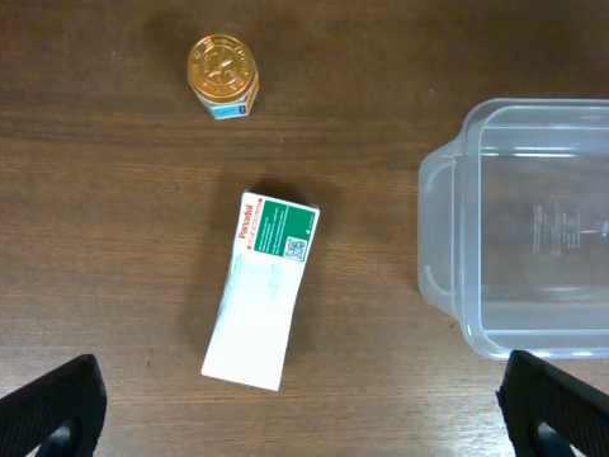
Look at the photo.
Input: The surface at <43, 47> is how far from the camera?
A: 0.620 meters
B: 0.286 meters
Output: B
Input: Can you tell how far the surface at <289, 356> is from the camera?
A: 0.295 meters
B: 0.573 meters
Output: A
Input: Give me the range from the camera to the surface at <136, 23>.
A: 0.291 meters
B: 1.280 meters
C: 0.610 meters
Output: A
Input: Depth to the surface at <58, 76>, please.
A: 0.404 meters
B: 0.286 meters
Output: B
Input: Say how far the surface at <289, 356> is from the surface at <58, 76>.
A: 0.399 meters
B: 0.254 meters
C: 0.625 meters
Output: B
